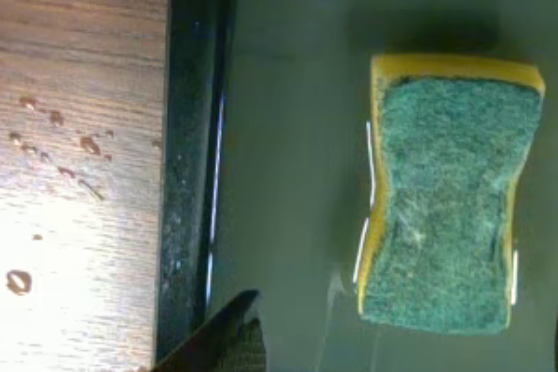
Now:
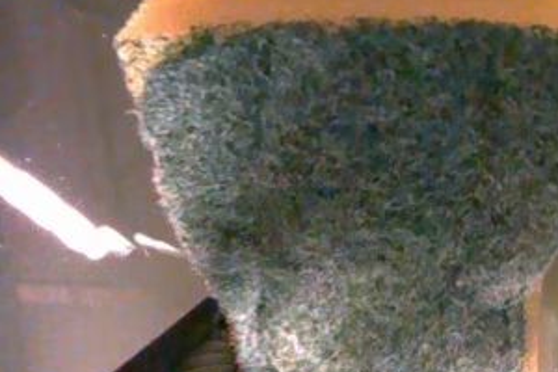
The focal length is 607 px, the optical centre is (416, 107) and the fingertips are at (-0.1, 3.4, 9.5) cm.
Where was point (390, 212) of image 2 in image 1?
[462, 142]
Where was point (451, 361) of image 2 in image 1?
[477, 212]
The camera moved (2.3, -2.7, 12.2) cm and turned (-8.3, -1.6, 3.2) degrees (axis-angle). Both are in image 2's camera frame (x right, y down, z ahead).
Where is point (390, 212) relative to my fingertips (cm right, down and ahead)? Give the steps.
Match in image 1: (462, 142)
Lens distortion: small
With the camera's turn undone = (462, 142) rotated by (8.3, 1.6, -3.2) degrees = (479, 51)
Shift in y = 51 − 212 = -161 px
Pixels from centre = 51 − 107 = -56 px
Depth = (focal length × move down − pixels from centre × move ahead) / shift = (607 × (-2.7) − (-56) × 12.2) / (-161) = (-1638.9 − (-683.2)) / (-161) = -955.7 / (-161) = 5.9 cm
Right of the camera = (x − centre x) × depth / focal length = (390 − 416) × 5.9 / 607 = -0.3 cm
Down from the camera = (y − centre y) × depth / focal length = (212 − 107) × 5.9 / 607 = 1.0 cm
From the fingertips = (right, down, depth) − fingertips = (-0.3, 1.0, 5.9) − (-0.1, 3.4, 9.5) = (-0.2, -2.4, -3.6) cm
If I closed now, would that point be between the fingertips? no
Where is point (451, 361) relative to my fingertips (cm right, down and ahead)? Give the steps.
Match in image 1: (477, 212)
Lens distortion: small
With the camera's turn undone = (477, 212) rotated by (8.3, 1.6, -3.2) degrees = (496, 119)
Shift in y = 119 − 361 = -242 px
Pixels from centre = 119 − 107 = 12 px
Depth = (focal length × move down − pixels from centre × move ahead) / shift = (607 × (-2.7) − 12 × 12.2) / (-242) = (-1638.9 − 146.4) / (-242) = -1785.3 / (-242) = 7.4 cm
Right of the camera = (x − centre x) × depth / focal length = (451 − 416) × 7.4 / 607 = 0.4 cm
Down from the camera = (y − centre y) × depth / focal length = (361 − 107) × 7.4 / 607 = 3.1 cm
From the fingertips = (right, down, depth) − fingertips = (0.4, 3.1, 7.4) − (-0.1, 3.4, 9.5) = (0.5, -0.3, -2.1) cm
If I closed now, would that point be between the fingertips? maybe
